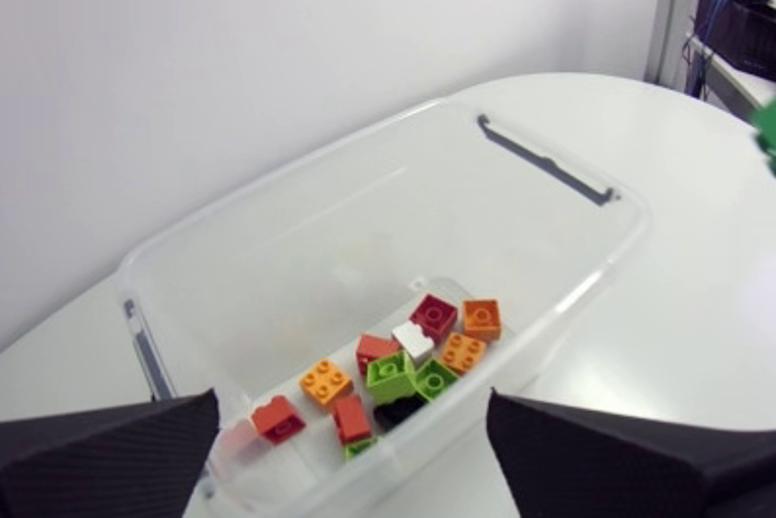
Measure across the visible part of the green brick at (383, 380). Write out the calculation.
Actual span: about 3.8 cm
Opposite edges: (366, 386), (414, 370)
Apparent span = sqrt((414 - 366)^2 + (386 - 370)^2) = 51 px
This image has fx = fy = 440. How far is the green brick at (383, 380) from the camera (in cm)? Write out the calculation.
Distance from the camera = focal length * actual span / apparent span = 440 * 3.8 / 51 = 32.8 cm
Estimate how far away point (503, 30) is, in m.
0.684
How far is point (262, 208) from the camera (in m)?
0.282
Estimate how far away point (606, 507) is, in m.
0.057
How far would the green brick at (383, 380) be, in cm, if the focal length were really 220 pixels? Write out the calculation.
Distance from the camera = focal length * actual span / apparent span = 220 * 3.8 / 51 = 16.4 cm
